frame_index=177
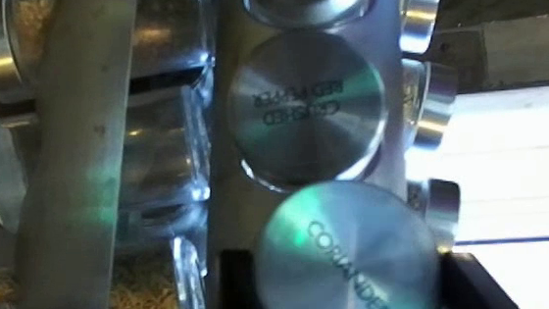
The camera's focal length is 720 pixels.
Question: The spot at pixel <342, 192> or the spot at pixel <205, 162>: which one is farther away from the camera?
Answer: the spot at pixel <205, 162>

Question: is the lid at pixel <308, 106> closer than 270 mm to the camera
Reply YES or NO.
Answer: YES

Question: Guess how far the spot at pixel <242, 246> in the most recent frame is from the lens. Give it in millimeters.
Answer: 176 mm

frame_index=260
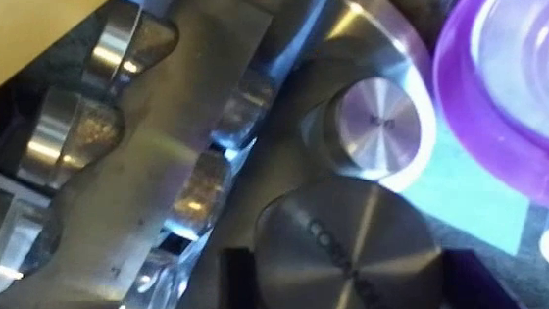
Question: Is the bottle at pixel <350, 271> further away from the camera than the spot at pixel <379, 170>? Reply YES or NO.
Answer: NO

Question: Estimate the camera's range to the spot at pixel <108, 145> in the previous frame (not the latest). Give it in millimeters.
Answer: 176 mm

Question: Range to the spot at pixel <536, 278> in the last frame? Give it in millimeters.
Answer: 493 mm

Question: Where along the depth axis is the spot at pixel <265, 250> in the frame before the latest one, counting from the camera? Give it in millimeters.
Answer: 152 mm

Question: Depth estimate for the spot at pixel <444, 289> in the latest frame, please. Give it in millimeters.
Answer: 163 mm

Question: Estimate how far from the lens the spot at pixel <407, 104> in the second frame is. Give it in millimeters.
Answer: 327 mm

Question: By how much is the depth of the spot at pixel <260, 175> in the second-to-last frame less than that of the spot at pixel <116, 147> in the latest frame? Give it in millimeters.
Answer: 128 mm

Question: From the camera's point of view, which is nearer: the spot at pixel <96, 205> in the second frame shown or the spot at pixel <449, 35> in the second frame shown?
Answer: the spot at pixel <96, 205> in the second frame shown

